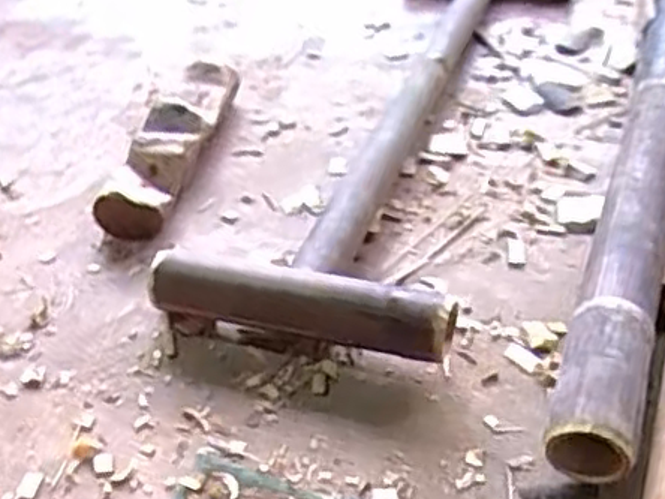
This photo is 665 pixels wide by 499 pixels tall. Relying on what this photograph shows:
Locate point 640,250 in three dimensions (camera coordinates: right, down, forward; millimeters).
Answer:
(262, 1, 755)

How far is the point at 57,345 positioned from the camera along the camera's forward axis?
0.77 meters

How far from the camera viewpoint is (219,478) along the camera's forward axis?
64.5cm

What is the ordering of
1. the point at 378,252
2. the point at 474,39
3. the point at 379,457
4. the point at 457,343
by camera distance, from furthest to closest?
1. the point at 474,39
2. the point at 378,252
3. the point at 457,343
4. the point at 379,457

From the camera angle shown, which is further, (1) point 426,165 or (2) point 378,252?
(1) point 426,165

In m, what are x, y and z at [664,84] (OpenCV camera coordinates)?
(0.355, -0.176, 0.956)

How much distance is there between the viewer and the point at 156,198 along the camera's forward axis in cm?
87.5

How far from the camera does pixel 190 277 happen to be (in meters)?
0.73

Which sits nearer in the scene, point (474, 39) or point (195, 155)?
point (195, 155)

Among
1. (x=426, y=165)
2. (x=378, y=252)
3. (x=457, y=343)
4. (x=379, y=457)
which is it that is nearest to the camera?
(x=379, y=457)

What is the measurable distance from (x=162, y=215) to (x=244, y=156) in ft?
0.55

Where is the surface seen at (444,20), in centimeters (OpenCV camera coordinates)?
(14.9, -30.6, 120.5)

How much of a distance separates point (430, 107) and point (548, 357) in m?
0.43

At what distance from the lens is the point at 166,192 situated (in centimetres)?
89.4

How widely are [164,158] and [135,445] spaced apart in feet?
1.10

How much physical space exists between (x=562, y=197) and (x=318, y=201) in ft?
0.82

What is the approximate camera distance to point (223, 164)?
3.220 feet

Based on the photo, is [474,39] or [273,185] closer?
[273,185]

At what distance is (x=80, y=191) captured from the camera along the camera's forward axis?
37.00 inches

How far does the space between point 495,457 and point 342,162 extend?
0.41m

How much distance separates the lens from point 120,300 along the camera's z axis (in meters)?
0.81

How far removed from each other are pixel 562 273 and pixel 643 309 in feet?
0.51

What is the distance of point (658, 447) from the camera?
1.973 ft
